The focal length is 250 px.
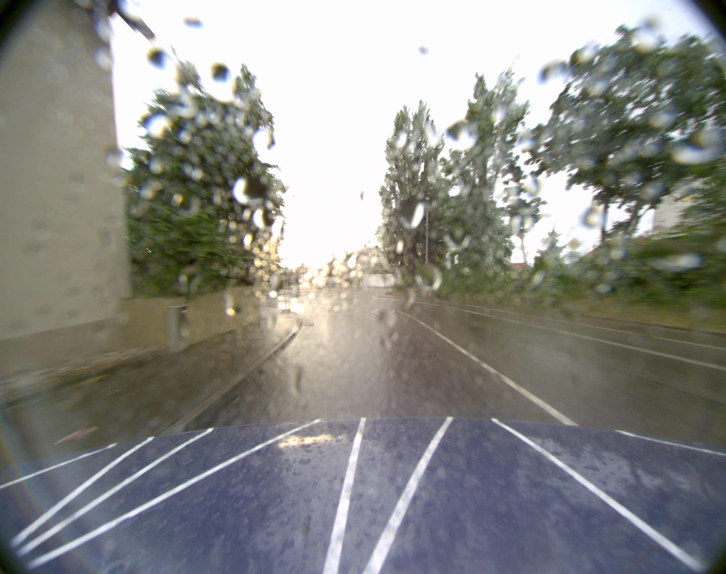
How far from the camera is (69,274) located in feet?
15.8

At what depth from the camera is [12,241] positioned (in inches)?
158

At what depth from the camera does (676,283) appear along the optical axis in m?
8.07

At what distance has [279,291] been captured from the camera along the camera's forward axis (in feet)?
149

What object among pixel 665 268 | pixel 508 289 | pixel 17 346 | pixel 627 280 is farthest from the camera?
pixel 508 289

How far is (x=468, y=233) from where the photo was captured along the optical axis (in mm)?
20793

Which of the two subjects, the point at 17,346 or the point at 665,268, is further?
the point at 665,268

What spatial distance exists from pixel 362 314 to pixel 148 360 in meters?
10.2

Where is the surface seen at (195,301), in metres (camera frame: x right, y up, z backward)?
(-4.57, -0.30, -6.91)

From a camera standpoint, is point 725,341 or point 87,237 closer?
point 87,237

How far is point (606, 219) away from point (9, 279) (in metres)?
23.7

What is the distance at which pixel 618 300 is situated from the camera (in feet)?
31.7

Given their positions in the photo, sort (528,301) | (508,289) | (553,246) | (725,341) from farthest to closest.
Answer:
(553,246) > (508,289) > (528,301) > (725,341)

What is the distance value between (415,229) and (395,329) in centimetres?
1823

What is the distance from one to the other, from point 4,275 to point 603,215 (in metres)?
23.7

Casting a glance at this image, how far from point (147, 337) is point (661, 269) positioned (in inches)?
593

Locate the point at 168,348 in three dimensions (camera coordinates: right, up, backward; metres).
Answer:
(-4.55, -1.37, -5.92)

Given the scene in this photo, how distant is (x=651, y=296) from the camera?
29.0ft

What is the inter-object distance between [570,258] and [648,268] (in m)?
2.32

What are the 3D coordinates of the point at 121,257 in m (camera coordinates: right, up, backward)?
(-5.61, 0.74, -5.88)

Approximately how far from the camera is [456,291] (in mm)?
20413

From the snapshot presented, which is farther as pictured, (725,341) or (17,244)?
(725,341)

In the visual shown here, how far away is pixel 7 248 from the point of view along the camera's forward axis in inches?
156
